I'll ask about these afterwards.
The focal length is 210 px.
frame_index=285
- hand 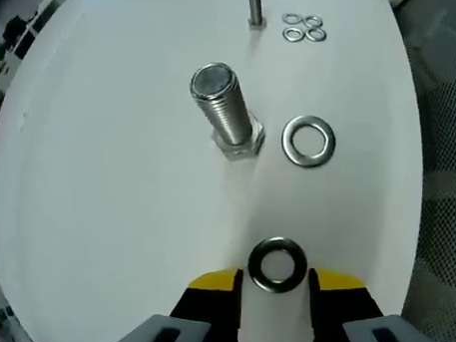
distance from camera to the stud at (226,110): 87mm
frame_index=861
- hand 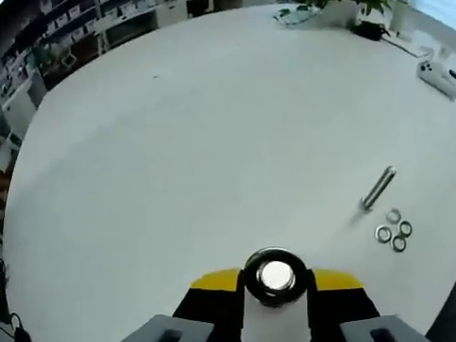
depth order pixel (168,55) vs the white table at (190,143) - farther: Pixel (168,55)
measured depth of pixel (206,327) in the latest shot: 56mm
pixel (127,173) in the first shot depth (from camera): 158mm
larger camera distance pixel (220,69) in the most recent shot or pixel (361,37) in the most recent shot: Pixel (361,37) in the most recent shot
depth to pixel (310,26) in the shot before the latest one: 151mm
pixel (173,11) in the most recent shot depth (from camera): 2108mm
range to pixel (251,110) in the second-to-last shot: 144mm
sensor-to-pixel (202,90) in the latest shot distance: 346mm
